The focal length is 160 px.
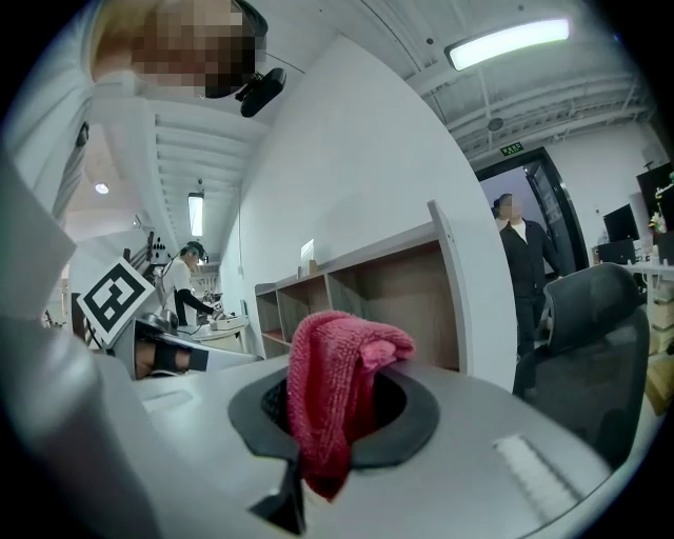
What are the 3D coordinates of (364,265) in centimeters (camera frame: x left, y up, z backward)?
(-6.2, 0.6, -35.0)

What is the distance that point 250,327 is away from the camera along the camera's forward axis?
1.511 metres

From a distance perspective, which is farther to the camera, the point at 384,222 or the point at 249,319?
the point at 249,319

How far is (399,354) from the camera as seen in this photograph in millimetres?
83

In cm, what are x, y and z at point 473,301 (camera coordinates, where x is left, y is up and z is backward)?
(-27.2, -6.6, -25.8)

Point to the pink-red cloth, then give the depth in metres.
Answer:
(338,385), 0.067 metres

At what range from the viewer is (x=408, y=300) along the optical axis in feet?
1.190

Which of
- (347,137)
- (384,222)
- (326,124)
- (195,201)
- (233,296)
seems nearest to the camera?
(384,222)

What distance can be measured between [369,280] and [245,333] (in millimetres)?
1893

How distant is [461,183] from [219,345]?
161.3cm

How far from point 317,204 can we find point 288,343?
21.51 inches

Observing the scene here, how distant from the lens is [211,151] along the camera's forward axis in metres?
1.280

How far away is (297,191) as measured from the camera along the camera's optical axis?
0.723 meters

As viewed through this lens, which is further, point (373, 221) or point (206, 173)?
point (206, 173)

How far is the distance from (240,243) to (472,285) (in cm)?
198.1

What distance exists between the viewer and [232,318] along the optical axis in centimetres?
116.4

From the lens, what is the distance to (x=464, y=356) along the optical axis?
174 mm

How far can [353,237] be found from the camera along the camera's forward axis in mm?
483
